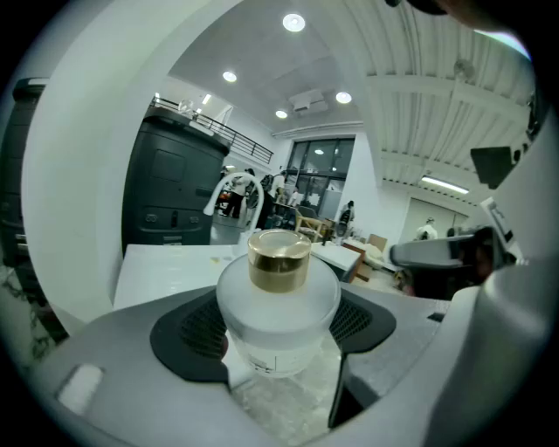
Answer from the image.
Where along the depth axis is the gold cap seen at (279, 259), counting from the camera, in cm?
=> Roughly 6.4 centimeters.
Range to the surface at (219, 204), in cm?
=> The depth is 372.0 centimeters.
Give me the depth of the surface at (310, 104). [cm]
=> The depth is 396.8 centimeters.
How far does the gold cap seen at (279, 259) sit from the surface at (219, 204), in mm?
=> About 4077 millimeters.
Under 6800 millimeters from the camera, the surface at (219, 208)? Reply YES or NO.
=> YES
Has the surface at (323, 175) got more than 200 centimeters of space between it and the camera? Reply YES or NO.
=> YES
